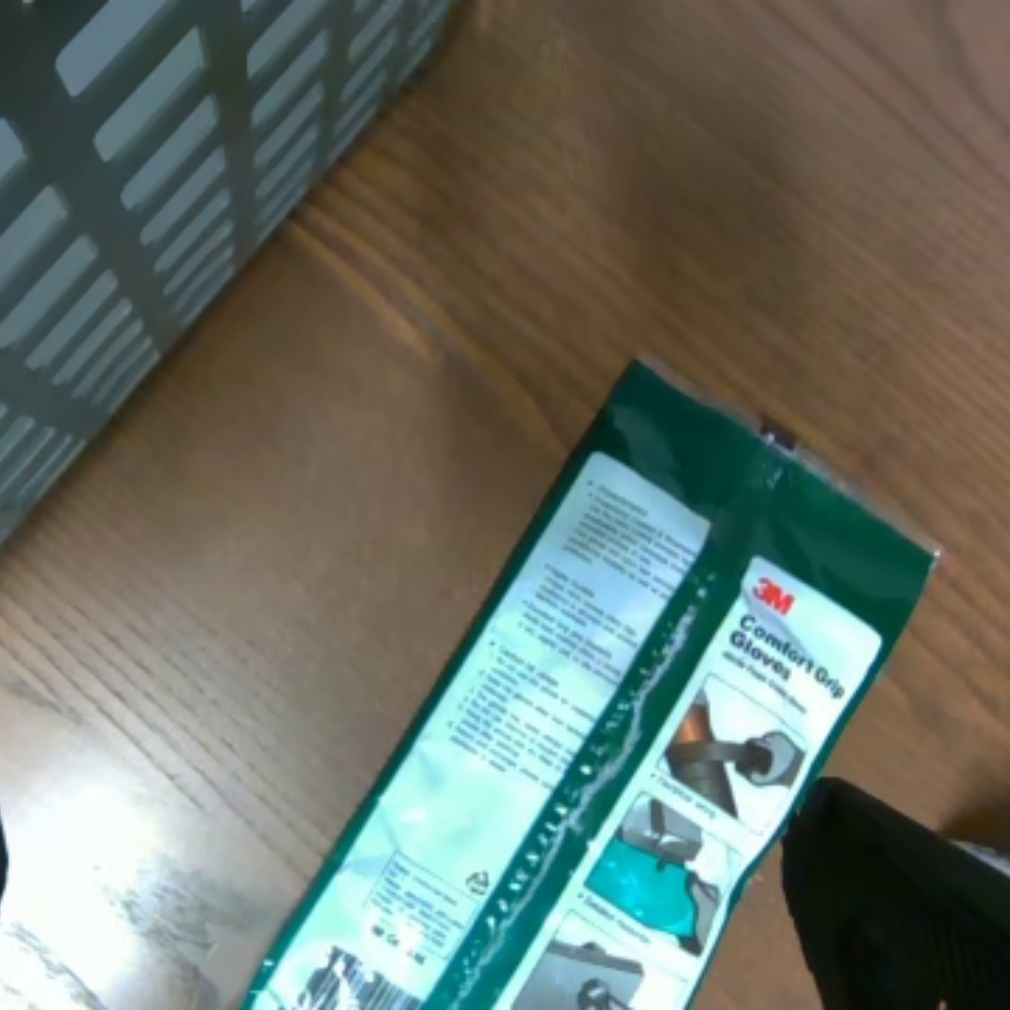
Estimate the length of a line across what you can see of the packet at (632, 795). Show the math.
Real span ≈ 12.8 cm
Edges: (441, 680), (750, 867)
Apparent span = sqrt((750 - 441)^2 + (867 - 680)^2) = 361 px
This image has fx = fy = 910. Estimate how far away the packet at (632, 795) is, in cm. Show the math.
Depth = focal length * real span / apparent span = 910 * 12.8 / 361 = 32.3 cm
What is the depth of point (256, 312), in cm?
34.4
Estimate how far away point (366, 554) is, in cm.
33.7
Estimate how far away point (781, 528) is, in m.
0.341
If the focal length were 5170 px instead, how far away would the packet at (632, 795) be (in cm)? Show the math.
Depth = focal length * real span / apparent span = 5170 * 12.8 / 361 = 183.3 cm
